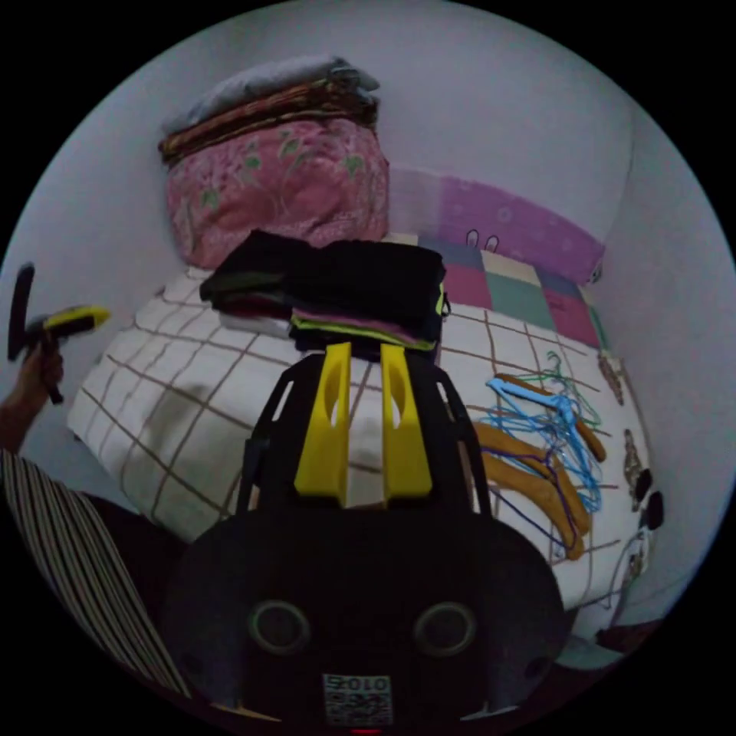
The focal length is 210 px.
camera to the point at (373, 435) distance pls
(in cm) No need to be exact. 67cm.
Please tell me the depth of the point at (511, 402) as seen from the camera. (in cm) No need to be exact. 72cm.
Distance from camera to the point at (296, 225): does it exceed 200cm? No.
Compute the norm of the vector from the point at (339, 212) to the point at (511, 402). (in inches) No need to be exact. 52in.
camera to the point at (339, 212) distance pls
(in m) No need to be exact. 1.04m.
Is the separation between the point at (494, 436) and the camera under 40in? Yes.
